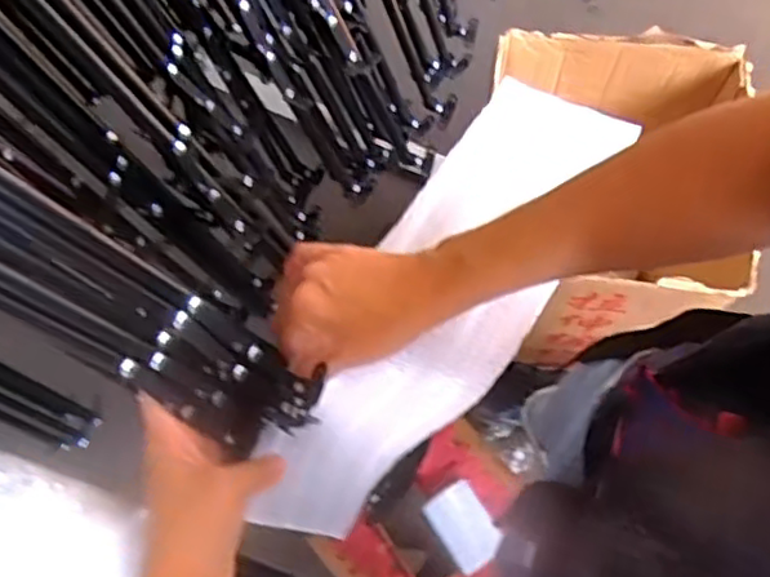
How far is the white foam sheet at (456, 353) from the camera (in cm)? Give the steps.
Edge pixels: (569, 101), (305, 531)
Physical size ≈ 33.2 cm
Apparent size = √((569 − 305)² + (531 − 101)²) = 505 px
Focal length ≈ 780 px
Distance from the camera = focal length × physical size / apparent size = 780 × 33.2 / 505 = 51.3 cm
